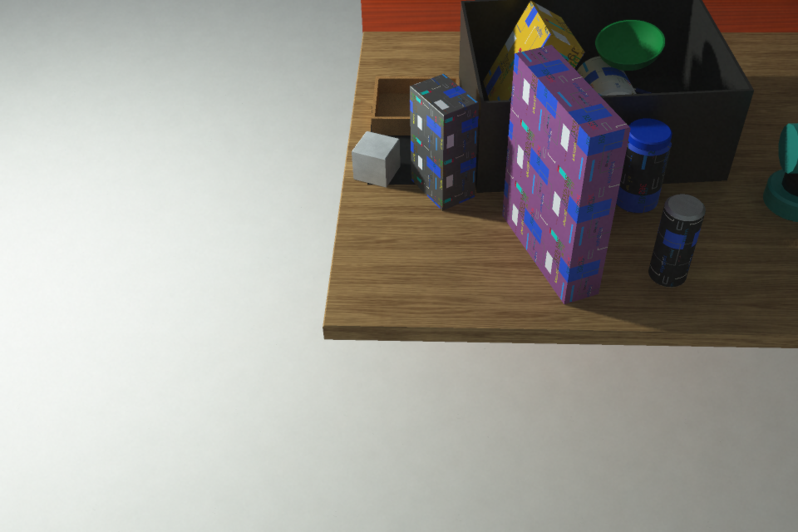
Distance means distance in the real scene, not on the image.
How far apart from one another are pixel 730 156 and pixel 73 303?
1600 mm

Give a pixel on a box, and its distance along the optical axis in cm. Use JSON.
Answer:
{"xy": [443, 140], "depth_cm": 130.7}

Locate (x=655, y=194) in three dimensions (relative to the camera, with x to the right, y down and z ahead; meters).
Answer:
(0.386, -0.108, 1.362)

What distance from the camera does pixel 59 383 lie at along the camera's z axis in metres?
2.08

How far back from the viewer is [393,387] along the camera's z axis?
2.05 meters

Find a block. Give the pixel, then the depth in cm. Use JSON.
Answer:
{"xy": [376, 159], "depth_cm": 141.2}

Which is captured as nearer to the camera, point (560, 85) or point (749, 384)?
point (560, 85)

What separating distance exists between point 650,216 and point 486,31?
1.450 ft

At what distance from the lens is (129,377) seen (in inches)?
82.19

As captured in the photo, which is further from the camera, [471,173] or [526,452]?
[526,452]

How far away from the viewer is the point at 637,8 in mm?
1546

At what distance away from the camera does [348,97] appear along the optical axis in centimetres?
286.9

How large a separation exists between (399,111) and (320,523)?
32.82 inches

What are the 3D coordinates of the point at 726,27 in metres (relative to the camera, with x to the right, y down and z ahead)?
(0.669, -0.487, 1.844)

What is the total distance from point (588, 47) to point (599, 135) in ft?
1.94

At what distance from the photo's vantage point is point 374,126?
5.029 feet

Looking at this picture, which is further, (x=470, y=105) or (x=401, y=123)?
(x=401, y=123)

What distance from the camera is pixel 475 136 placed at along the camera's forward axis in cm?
133.9

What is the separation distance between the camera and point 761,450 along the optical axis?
1909mm
